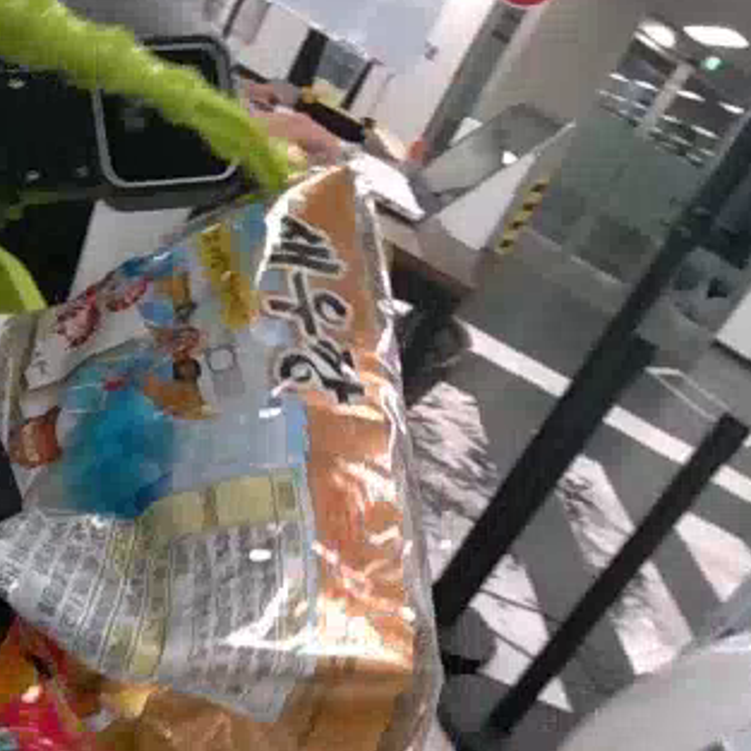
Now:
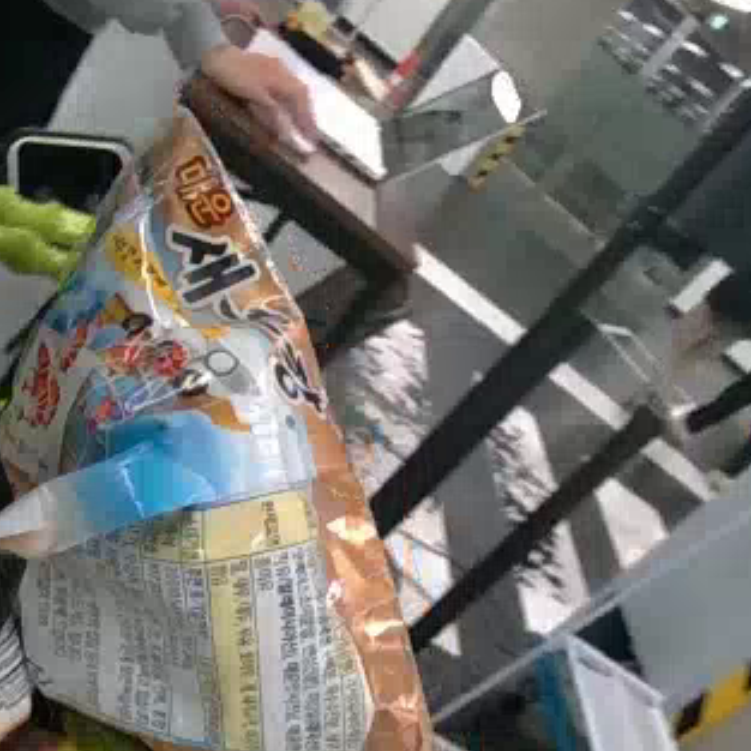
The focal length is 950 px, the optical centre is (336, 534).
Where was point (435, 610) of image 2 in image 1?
[536, 666]
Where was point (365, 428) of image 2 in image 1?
[433, 495]
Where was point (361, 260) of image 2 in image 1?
[412, 295]
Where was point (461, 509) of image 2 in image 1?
[543, 563]
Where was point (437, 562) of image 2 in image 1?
[529, 618]
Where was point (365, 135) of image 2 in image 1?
[396, 183]
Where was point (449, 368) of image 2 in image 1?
[506, 428]
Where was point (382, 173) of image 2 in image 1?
[420, 214]
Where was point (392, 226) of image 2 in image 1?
[438, 260]
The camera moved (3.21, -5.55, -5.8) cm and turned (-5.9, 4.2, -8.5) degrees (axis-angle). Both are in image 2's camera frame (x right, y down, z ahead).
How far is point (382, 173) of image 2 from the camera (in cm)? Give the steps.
Same point in image 1: (420, 214)
Lens distortion: small
Without the rotation = (420, 214) rotated by (5.9, -4.2, 8.5) degrees = (408, 115)
Parallax in y = 115 - 173 = -58 px
Pixels from centre = 115 - 534 = -419 px
Depth = (focal length · move down - pixels from centre · move ahead) / parallax = (950 · (-5.55) - (-419) · (-5.8)) / (-58) = (-5272.5 - 2430.2) / (-58) = -7702.7 / (-58) = 132.8 cm
